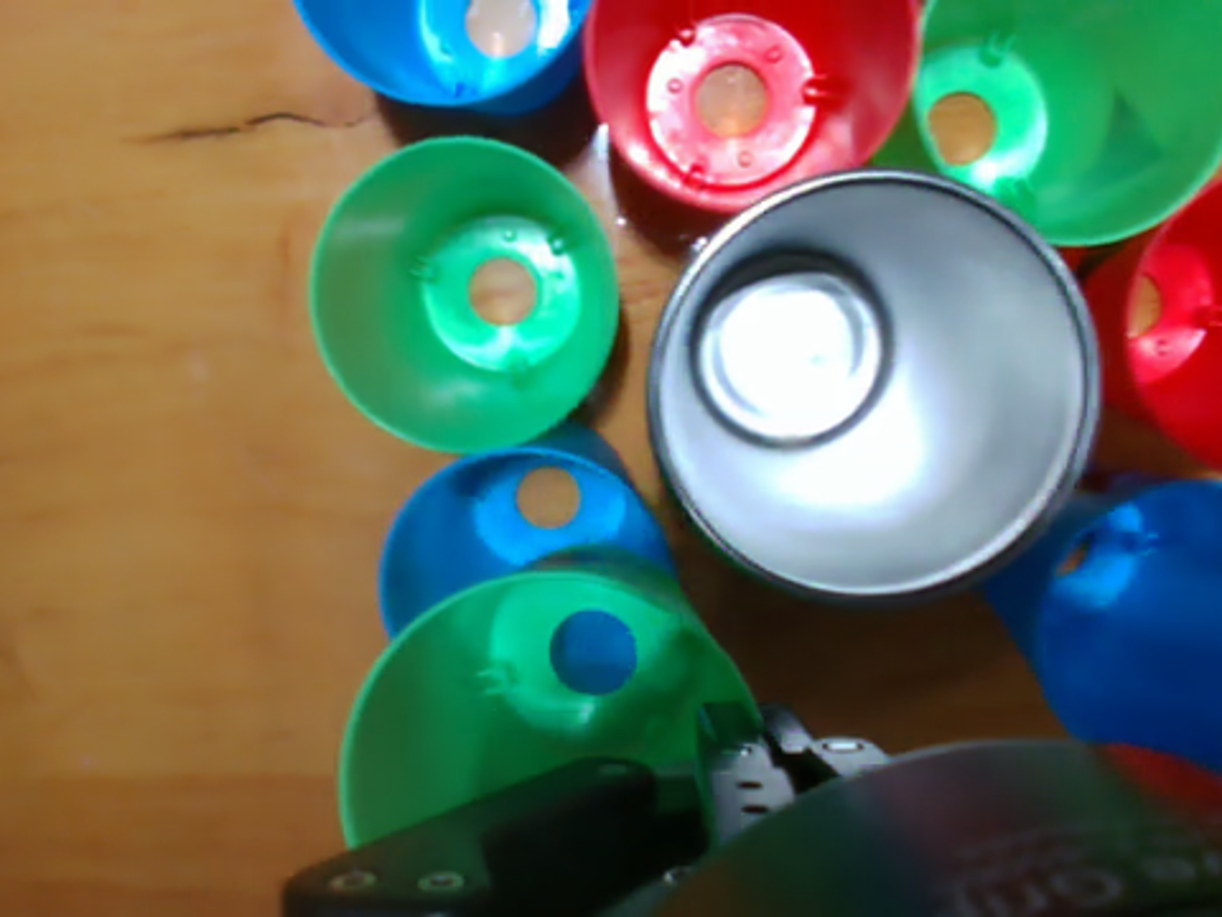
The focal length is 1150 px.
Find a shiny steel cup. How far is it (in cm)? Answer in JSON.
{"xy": [874, 360], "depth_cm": 36.4}
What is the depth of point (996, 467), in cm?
27.0
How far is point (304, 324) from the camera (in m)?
0.378
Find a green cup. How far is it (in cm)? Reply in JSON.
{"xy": [467, 380], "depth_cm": 36.1}
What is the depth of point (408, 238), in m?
0.347
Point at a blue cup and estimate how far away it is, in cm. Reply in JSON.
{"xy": [1174, 602], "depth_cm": 34.9}
